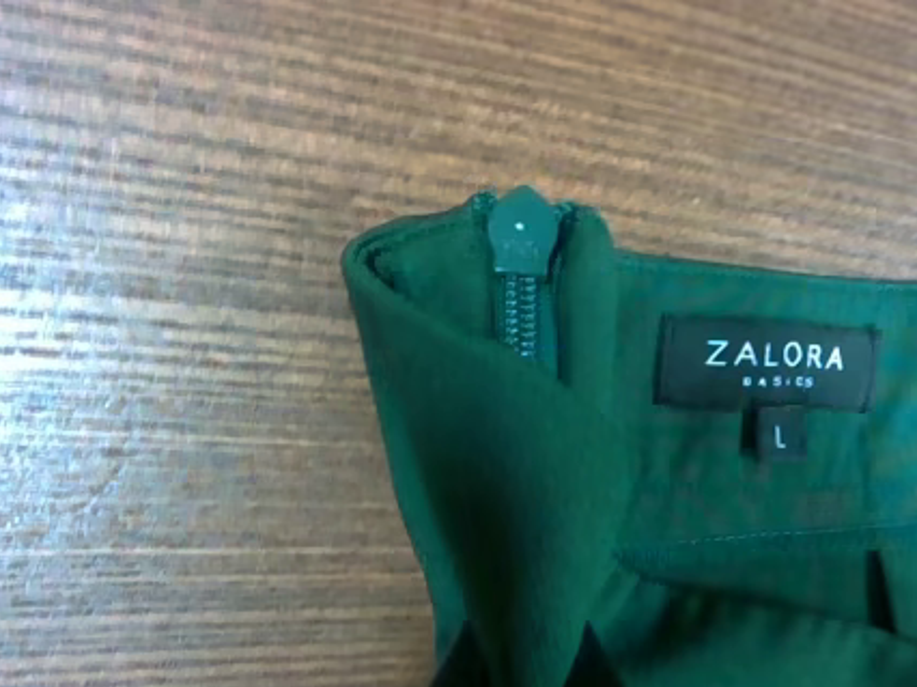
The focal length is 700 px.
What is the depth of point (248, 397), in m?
0.10
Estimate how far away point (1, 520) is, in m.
0.09
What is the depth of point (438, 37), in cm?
10.9
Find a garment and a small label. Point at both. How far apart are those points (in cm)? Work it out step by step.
Garment: pixel (911, 599), depth ≈ 14.0 cm
Small label: pixel (735, 362), depth ≈ 12.3 cm
Offset in the image plane ≈ 6.2 cm
Depth offset = 14.0 - 12.3 = 1.7 cm
Total distance = √(offset in the image plane² + depth offset²) = √(6.2² + 1.7²) = 6.4 cm
